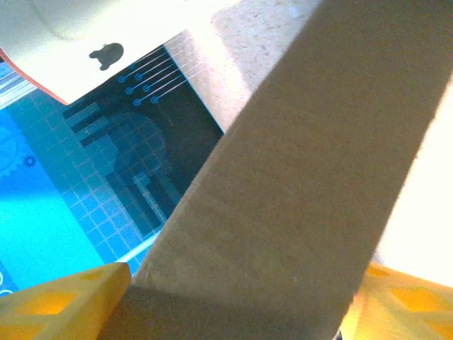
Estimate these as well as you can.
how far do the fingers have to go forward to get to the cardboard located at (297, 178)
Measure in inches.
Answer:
0.2 in.
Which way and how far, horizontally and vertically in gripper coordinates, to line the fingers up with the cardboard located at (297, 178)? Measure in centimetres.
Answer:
Right: 2.0 cm, then up: 3.4 cm.
